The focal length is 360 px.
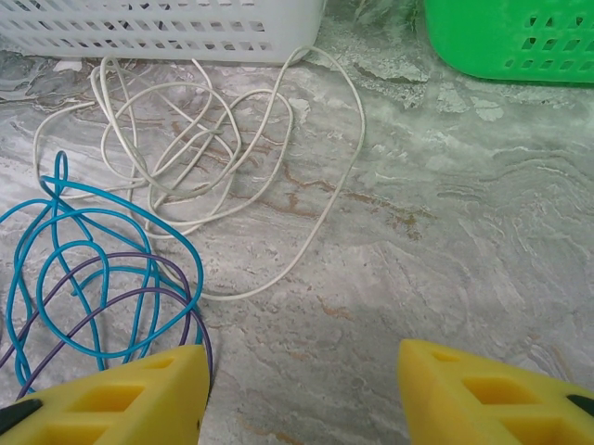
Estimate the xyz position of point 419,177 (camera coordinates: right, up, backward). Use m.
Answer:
(0.053, 0.020, -0.159)

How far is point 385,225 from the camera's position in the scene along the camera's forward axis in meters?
0.152

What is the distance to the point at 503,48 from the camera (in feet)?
0.486

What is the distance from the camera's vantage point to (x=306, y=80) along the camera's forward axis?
19.6cm

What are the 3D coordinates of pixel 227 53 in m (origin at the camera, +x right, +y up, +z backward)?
(-0.038, 0.092, -0.194)

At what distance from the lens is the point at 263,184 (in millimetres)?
170

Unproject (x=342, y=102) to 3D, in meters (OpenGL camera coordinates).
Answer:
(0.022, 0.062, -0.185)

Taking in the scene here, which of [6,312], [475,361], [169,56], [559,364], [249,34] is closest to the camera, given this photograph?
[475,361]

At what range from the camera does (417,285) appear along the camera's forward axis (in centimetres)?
13.9

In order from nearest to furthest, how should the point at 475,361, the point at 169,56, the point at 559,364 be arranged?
the point at 475,361
the point at 559,364
the point at 169,56

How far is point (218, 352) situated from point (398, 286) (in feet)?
0.242

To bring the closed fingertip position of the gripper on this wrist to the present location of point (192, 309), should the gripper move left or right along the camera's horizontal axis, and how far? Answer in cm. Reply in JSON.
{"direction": "left", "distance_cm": 4.3}

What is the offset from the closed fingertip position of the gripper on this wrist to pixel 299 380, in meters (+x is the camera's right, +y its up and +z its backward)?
(-0.001, -0.022, -0.037)

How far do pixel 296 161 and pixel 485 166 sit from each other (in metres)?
0.084

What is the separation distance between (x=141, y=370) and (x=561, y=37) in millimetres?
178

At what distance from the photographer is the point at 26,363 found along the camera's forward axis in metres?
0.143

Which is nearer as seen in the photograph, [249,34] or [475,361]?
[475,361]

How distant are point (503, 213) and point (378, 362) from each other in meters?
0.078

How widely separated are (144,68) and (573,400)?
0.818 ft

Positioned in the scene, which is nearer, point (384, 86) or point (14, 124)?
point (384, 86)

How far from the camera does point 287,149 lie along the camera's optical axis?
0.177 metres

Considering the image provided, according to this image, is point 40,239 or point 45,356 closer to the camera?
point 45,356

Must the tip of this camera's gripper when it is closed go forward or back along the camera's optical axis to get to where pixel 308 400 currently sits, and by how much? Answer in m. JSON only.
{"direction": "forward", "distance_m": 0.034}

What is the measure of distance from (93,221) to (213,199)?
58 mm

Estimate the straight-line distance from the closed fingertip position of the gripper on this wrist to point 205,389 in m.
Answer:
0.026

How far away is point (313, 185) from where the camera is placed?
6.53 inches

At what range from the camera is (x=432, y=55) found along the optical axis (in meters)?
0.189
